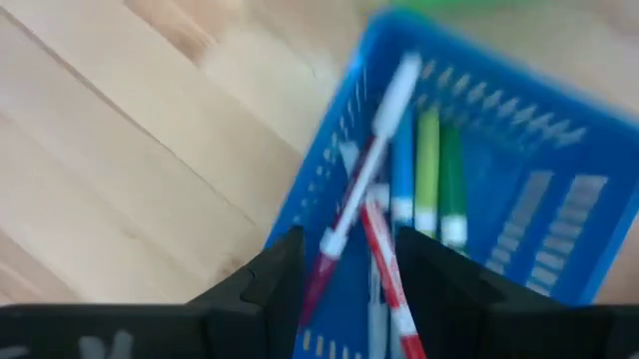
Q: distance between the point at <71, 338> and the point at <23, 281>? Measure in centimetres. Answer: 20.4
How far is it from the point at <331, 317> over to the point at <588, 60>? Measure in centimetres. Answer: 18.3
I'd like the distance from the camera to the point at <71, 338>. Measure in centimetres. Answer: 3.6
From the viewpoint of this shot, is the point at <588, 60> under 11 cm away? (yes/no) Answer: No
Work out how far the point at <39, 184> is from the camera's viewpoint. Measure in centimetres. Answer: 17.7
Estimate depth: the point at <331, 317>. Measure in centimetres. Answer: 15.0
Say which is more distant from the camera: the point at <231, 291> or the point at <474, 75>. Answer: point at <474, 75>
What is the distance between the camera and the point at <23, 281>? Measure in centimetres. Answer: 18.0
